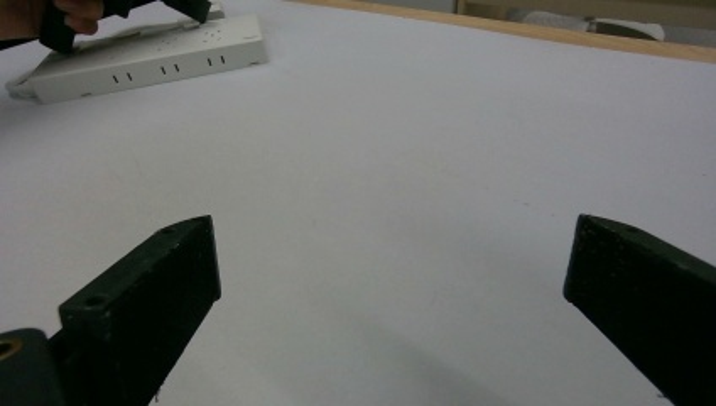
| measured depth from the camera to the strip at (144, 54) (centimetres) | 34.7 |
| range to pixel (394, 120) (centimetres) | 27.5 |
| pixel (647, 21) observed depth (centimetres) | 109.2 |
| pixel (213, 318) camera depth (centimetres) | 16.6 |
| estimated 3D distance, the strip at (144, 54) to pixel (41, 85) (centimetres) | 9.2 |
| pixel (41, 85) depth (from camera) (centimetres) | 33.0 |
